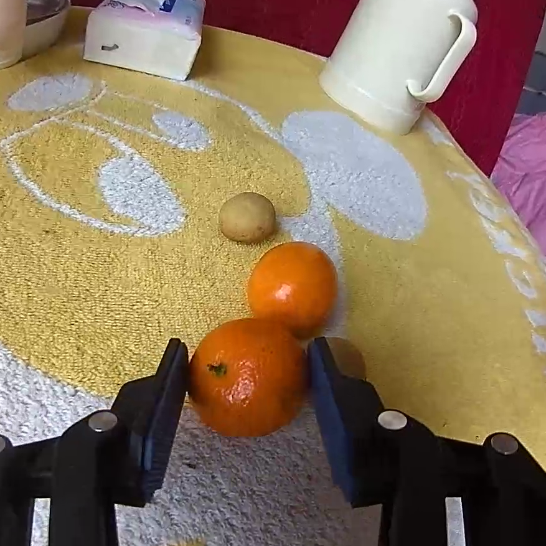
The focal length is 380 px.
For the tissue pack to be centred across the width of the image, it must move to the right.
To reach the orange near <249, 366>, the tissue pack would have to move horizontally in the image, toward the right.
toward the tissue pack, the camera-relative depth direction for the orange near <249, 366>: farther
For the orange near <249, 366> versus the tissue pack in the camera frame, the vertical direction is down.
